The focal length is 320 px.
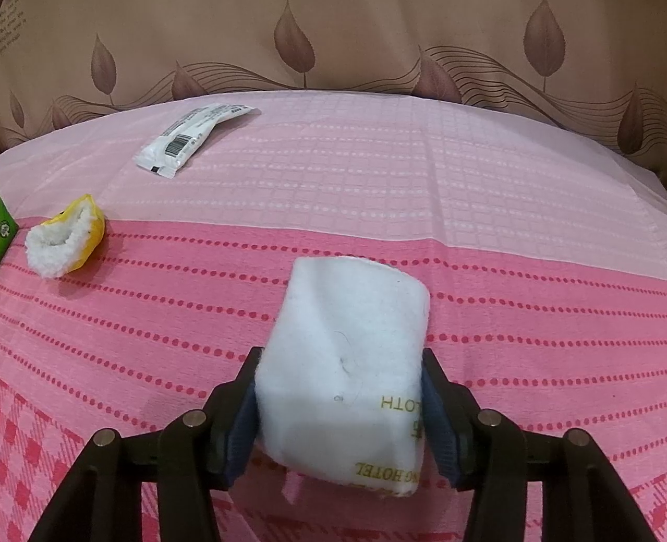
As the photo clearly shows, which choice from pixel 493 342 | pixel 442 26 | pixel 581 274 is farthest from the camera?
pixel 442 26

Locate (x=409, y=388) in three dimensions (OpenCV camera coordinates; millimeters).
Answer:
(24, 37, 96)

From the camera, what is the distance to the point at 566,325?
5.17 inches

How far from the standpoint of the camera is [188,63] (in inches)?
11.14

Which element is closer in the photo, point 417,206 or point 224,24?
point 417,206

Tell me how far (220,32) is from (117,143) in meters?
0.159

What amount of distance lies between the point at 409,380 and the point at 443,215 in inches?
4.45

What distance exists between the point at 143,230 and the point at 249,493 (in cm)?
16.2

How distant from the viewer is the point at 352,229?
172 millimetres

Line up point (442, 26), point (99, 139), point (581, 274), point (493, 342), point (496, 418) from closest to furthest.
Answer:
1. point (496, 418)
2. point (493, 342)
3. point (581, 274)
4. point (442, 26)
5. point (99, 139)

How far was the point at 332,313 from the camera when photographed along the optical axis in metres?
0.111

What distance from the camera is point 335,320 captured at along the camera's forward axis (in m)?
0.109

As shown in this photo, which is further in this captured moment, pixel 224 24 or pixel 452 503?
pixel 224 24

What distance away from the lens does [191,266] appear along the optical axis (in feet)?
0.519

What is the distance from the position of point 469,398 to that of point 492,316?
0.065 meters

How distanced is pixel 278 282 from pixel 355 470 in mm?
92

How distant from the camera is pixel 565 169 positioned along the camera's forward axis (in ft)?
0.725

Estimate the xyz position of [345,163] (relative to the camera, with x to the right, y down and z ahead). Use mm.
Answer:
(8, -74, 212)

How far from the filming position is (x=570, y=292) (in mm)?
144

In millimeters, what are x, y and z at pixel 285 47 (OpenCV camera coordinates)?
(-50, -224, 265)

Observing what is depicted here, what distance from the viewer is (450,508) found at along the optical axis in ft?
0.286

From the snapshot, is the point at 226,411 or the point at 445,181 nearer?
the point at 226,411

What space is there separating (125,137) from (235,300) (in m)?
0.267
